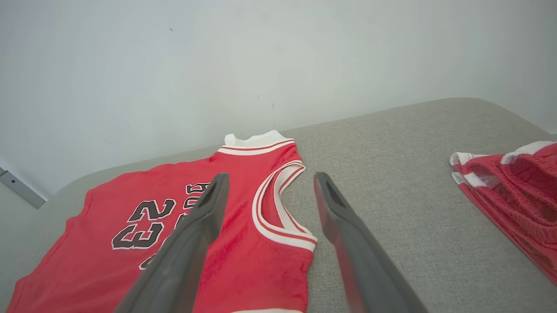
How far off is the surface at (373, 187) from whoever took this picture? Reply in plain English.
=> The camera sees the surface at (373, 187) at a depth of 0.269 meters.
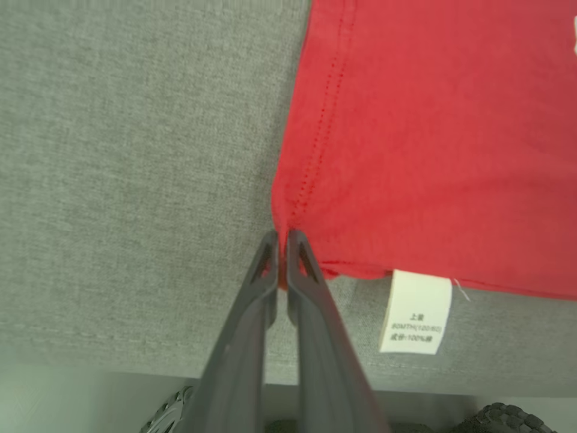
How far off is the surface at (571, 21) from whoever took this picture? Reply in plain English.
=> The camera sees the surface at (571, 21) at a depth of 0.144 meters.
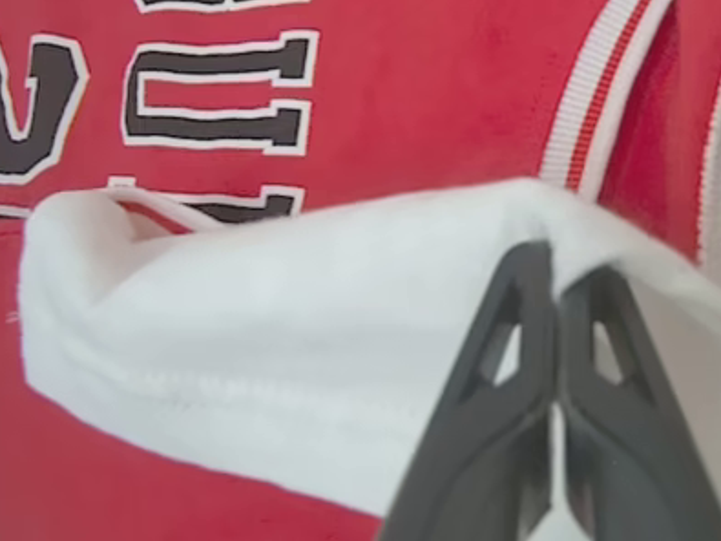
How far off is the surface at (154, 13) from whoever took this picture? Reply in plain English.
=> The camera sees the surface at (154, 13) at a depth of 0.227 meters.
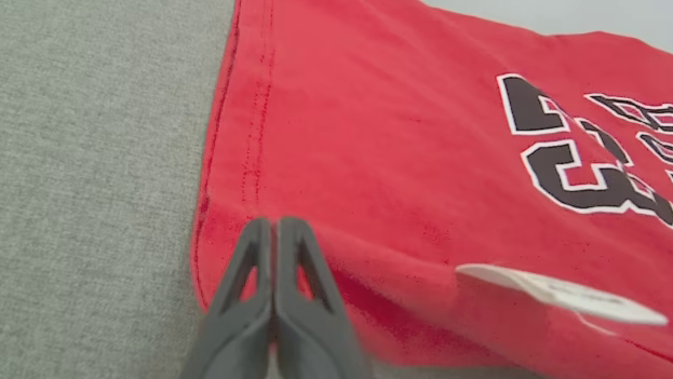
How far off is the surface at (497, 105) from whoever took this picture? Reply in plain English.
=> The camera sees the surface at (497, 105) at a depth of 0.276 meters.
